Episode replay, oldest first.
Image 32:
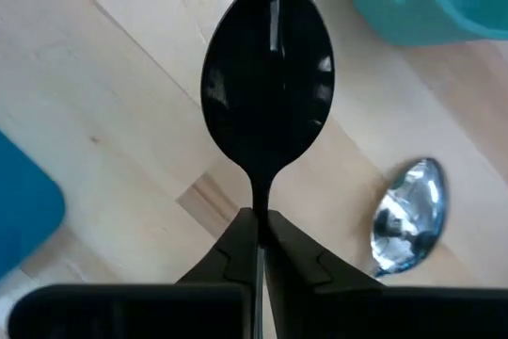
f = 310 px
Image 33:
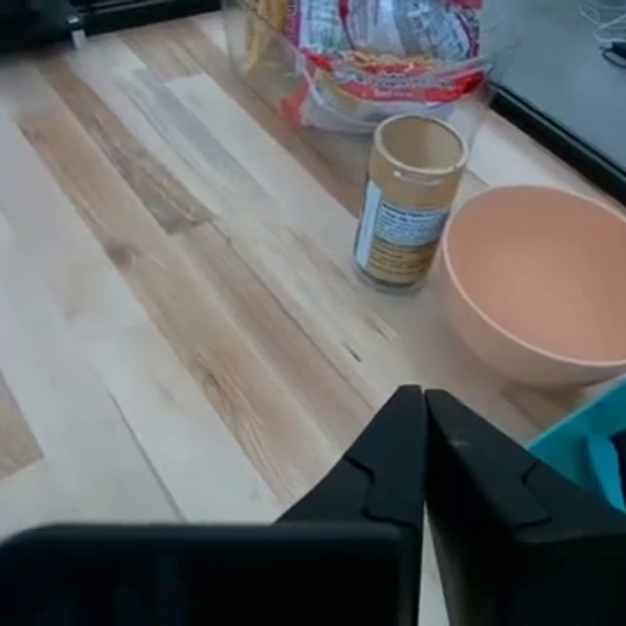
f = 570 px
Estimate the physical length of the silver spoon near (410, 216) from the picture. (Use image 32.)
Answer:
It's about 59mm long.
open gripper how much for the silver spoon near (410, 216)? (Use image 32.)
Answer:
Probably around 36mm.
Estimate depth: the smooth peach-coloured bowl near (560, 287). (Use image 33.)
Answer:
The camera is 410mm from the smooth peach-coloured bowl near (560, 287).
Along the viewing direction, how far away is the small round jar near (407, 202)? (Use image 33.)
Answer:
The depth is 339mm.
